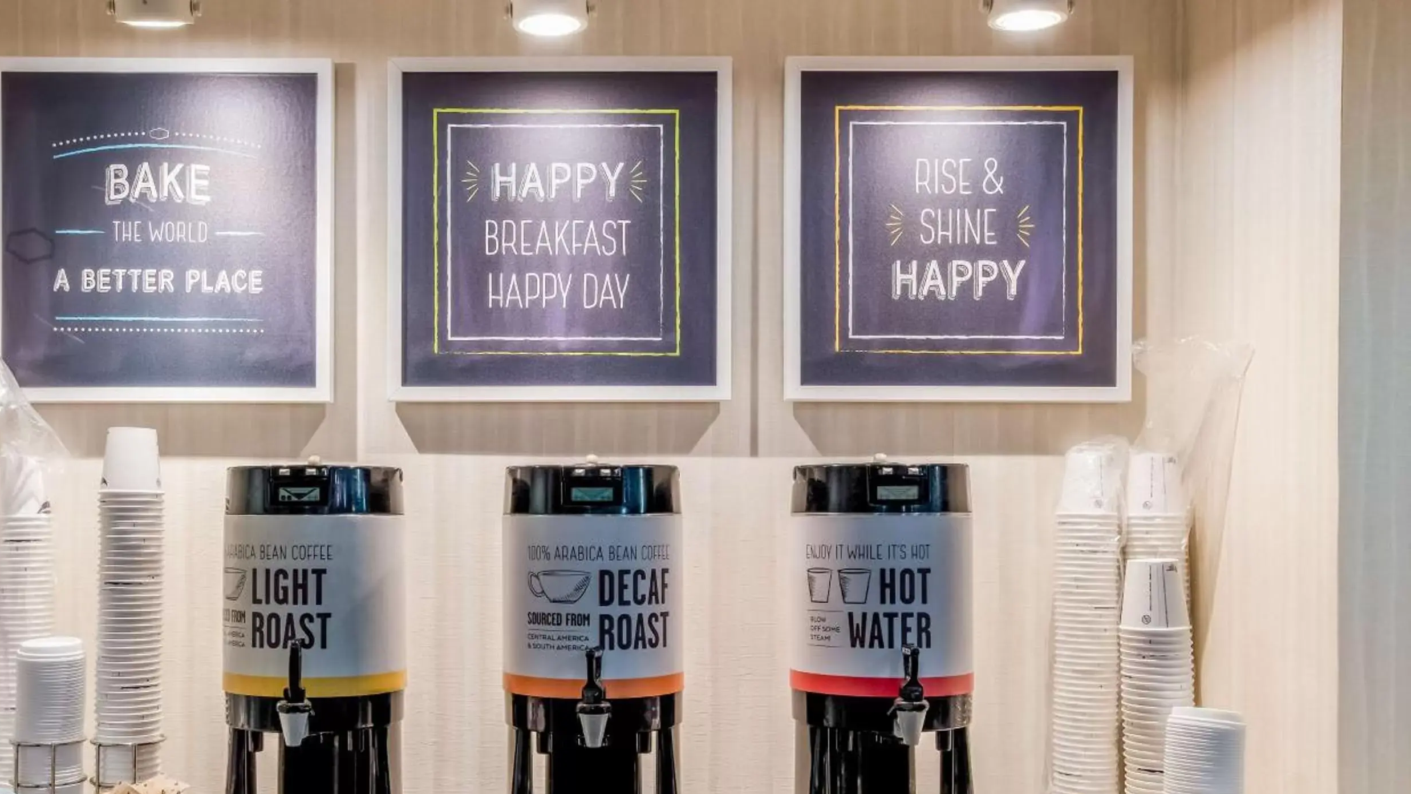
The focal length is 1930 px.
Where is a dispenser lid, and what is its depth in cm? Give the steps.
Location: (594, 488)
Endpoints: (506, 490), (679, 488)
Apparent span = √((679 - 506)² + (490 - 488)²) = 173 px
True span ≈ 19.7 cm
Distance from the camera = focal length · true span / apparent span = 1930 · 19.7 / 173 = 219.8 cm
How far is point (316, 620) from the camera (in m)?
2.207
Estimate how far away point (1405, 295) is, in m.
2.174
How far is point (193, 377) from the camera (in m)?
2.607
